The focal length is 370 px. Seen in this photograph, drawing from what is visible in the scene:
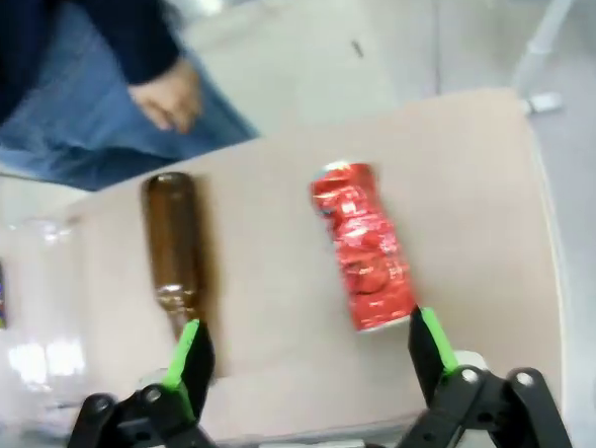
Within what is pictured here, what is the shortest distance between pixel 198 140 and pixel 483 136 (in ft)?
1.702

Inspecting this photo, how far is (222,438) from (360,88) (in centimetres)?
121.2

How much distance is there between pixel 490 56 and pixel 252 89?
3.034 ft

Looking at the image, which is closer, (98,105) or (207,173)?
(207,173)

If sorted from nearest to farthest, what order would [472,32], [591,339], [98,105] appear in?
[98,105] < [591,339] < [472,32]

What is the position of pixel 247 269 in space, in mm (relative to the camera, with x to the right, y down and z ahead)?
(-46, 41, 331)

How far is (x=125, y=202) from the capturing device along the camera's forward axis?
0.382m

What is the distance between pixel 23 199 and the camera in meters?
1.531

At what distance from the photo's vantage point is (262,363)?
12.38 inches

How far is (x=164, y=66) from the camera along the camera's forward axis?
42.4 cm

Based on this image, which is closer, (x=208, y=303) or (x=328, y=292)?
(x=328, y=292)

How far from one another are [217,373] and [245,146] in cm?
21.9

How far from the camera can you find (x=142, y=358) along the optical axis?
0.349 meters

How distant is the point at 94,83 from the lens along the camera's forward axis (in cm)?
43.0

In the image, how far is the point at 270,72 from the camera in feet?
4.508

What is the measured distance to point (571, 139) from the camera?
993mm

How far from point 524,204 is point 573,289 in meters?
0.983

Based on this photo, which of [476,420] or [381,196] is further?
[381,196]

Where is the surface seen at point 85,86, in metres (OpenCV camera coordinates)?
(-0.290, -0.190, 0.424)

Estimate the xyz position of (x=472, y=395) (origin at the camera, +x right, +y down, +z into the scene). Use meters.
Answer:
(0.047, 0.046, 0.085)

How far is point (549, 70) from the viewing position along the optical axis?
1037mm

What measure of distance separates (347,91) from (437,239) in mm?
1098

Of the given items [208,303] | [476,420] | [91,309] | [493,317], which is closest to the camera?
[476,420]
